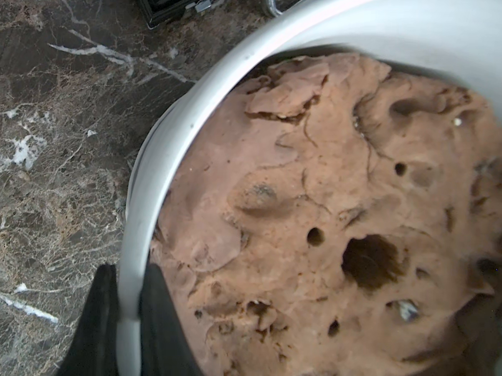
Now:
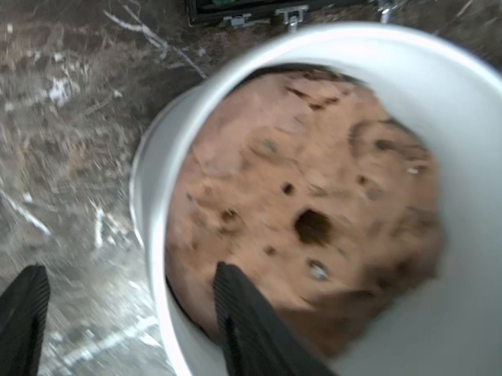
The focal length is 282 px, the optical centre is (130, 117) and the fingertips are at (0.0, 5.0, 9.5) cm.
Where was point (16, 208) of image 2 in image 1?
[12, 304]
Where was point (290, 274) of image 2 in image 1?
[373, 338]
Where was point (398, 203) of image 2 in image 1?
[460, 171]
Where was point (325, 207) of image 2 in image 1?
[372, 228]
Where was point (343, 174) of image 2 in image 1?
[372, 177]
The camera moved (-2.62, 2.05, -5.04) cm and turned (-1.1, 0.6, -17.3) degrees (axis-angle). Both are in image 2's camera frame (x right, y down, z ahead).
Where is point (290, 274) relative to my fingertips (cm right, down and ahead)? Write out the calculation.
Same point in image 1: (373, 338)
Lens distortion: small
Without the rotation = (373, 338) rotated by (1.1, -0.6, 17.3) degrees = (290, 388)
Disparity in y = 388 - 274 = 114 px
Pixels from centre = 388 - 117 = 271 px
Depth = (focal length × move down - pixels from centre × move ahead) / disparity = (282 × 2.05 - 271 × (-5.04)) / 114 = (578.1 - (-1365.84)) / 114 = 1943.94 / 114 = 17.1 cm
Right of the camera ≈ 9.8 cm
Down from the camera ≈ 8.9 cm
Offset = (right, down, depth) - fingertips = (9.8, 8.9, 17.1) - (0.0, 5.0, 9.5) = (9.8, 3.9, 7.6) cm
Would the fingertips close on that exact spot? no
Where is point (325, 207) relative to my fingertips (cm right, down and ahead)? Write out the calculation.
Same point in image 1: (372, 228)
Lens distortion: small
Without the rotation = (372, 228) rotated by (1.1, -0.6, 17.3) degrees = (322, 286)
Disparity in y = 286 - 207 = 79 px
Pixels from centre = 286 - 117 = 169 px
Depth = (focal length × move down - pixels from centre × move ahead) / disparity = (282 × 2.05 - 169 × (-5.04)) / 79 = (578.1 - (-851.76)) / 79 = 1429.86 / 79 = 18.1 cm
Right of the camera ≈ 12.6 cm
Down from the camera ≈ 5.4 cm
Offset = (right, down, depth) - fingertips = (12.6, 5.4, 18.1) - (0.0, 5.0, 9.5) = (12.6, 0.4, 8.6) cm
Would the fingertips close on that exact spot? no
